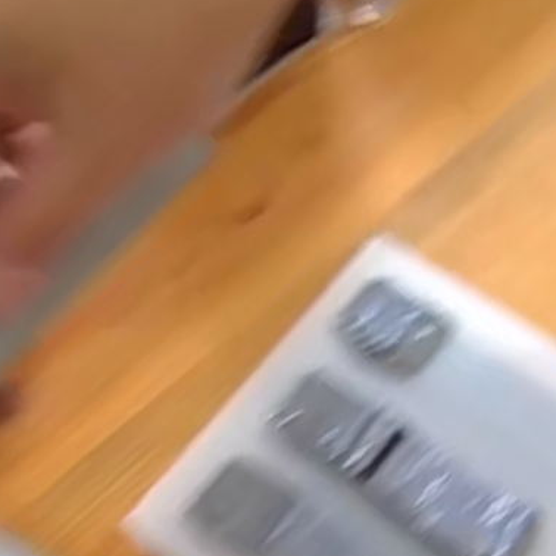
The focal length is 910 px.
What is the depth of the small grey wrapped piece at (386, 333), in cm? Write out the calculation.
Edges: (354, 295), (432, 358)
True size ≈ 4.2 cm
Size in the image = √((432 - 354)² + (358 - 295)²) = 100 px
Depth = focal length · true size / size in the image = 910 · 4.2 / 100 = 38.2 cm
